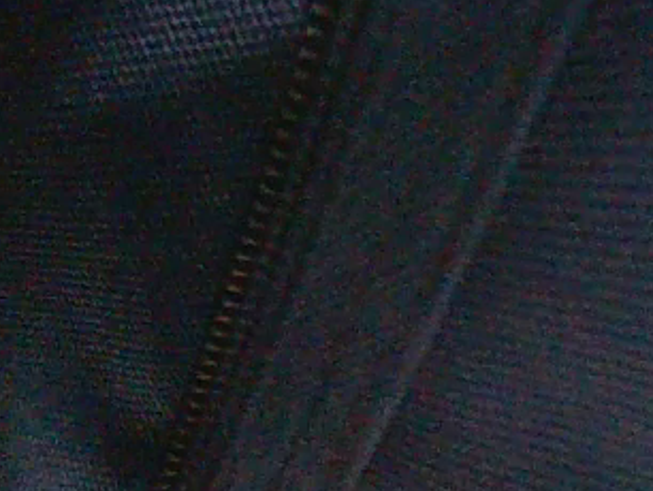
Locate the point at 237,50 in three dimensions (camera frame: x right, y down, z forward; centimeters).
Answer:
(-0.8, -1.8, 8.2)

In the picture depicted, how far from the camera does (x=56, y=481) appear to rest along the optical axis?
0.106 m

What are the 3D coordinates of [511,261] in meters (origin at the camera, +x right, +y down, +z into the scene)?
(0.016, 0.001, 0.072)

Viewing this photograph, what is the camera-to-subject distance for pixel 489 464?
0.245 ft

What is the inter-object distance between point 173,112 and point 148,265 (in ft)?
0.055

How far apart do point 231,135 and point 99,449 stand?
0.042 metres

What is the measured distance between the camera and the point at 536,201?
0.229 ft

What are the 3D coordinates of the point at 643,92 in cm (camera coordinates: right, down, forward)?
(2.5, -1.2, 6.4)

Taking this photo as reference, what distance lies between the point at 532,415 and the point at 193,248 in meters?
0.039

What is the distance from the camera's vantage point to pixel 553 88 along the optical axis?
6.8 cm

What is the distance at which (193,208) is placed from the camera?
0.292 ft

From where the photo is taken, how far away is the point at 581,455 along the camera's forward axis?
0.068 metres

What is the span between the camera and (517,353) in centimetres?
7.2

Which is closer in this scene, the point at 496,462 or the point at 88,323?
the point at 496,462

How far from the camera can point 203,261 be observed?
89 mm

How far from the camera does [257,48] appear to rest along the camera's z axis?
8.1 cm

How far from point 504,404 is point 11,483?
6.8 cm

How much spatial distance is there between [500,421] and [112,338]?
0.046 meters
